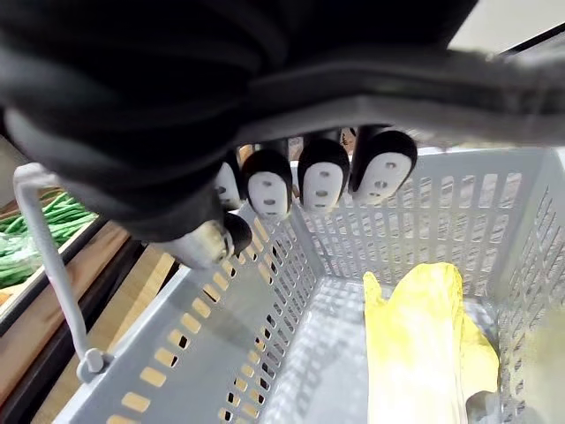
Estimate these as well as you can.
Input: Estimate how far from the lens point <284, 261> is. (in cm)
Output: I'd say 29.1 centimetres.
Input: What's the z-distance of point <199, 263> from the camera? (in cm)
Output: 9.2 centimetres or so.
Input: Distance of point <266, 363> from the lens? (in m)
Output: I'd estimate 0.268 metres.
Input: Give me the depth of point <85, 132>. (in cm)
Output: It's roughly 4.7 centimetres from the lens.
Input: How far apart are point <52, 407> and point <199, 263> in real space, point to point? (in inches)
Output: Around 12.3 inches.
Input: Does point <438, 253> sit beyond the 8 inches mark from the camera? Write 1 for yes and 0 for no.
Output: 1
